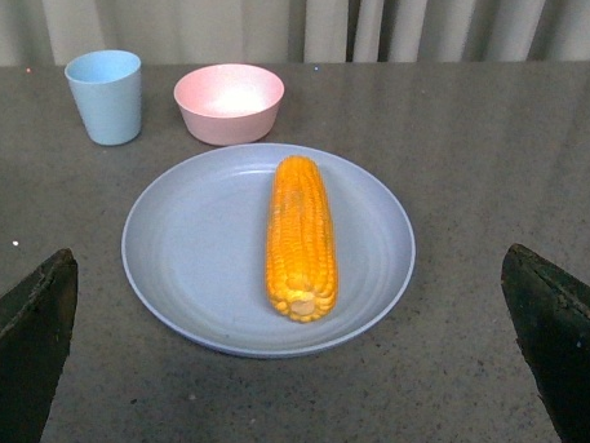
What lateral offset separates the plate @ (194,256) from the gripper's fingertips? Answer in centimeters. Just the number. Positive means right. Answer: -4.9
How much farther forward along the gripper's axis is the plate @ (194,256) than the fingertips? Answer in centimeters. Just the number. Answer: 23.2
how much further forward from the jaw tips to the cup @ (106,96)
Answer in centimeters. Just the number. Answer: 38.5
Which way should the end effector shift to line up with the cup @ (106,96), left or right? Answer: left
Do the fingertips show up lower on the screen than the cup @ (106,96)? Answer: yes
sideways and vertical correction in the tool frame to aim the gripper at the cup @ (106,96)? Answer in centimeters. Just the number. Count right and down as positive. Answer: (-14.6, 14.1)
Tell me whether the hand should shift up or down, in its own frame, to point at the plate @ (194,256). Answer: down
